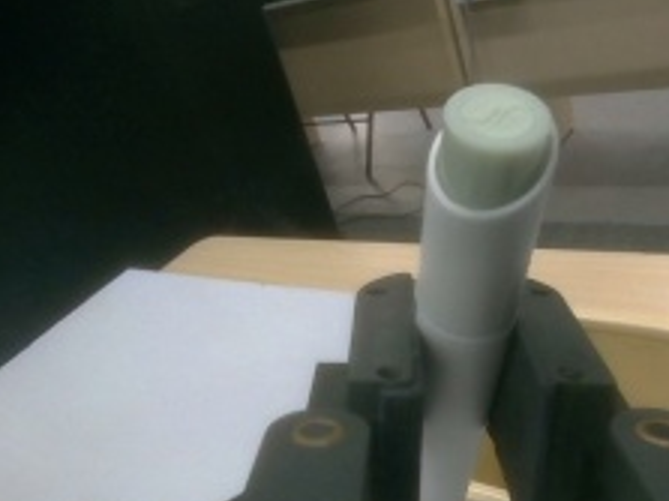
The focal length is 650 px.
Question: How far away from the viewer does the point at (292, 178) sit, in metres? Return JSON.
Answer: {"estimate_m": 1.475}

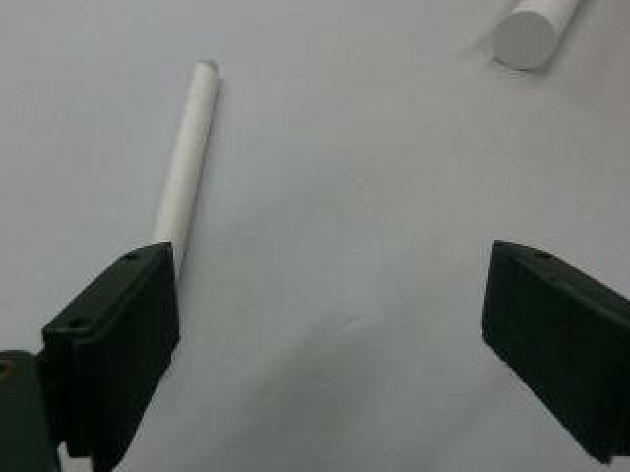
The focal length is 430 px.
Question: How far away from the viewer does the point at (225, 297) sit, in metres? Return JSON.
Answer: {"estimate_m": 0.153}

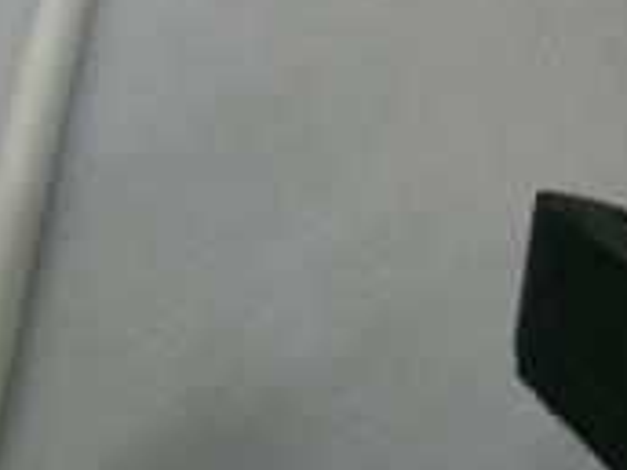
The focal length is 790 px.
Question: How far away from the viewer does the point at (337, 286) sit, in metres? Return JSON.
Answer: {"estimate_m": 0.159}

